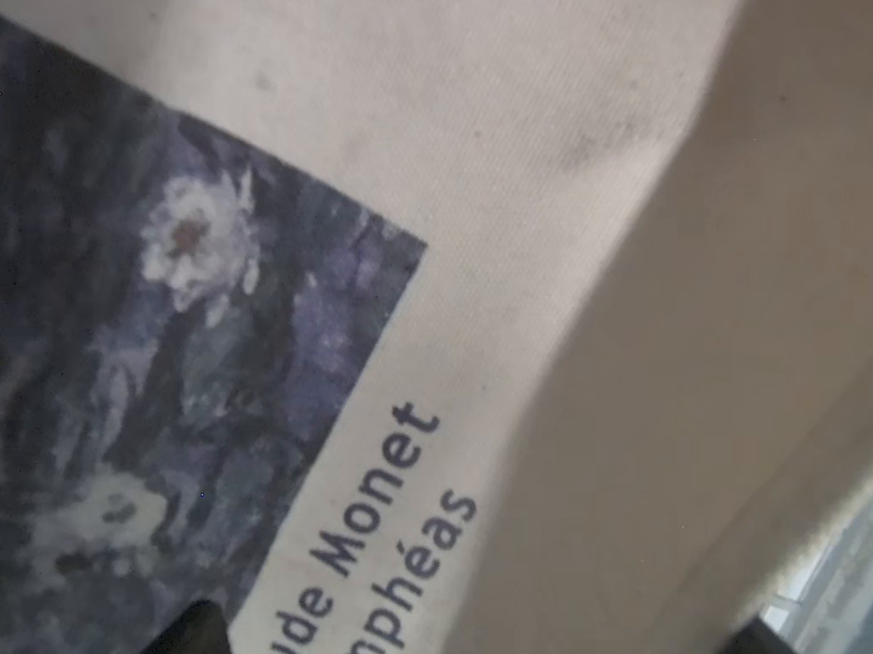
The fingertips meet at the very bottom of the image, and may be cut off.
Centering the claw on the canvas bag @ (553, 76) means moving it 16 mm right and 76 mm up.
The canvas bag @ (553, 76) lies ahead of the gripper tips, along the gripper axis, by 57 mm.
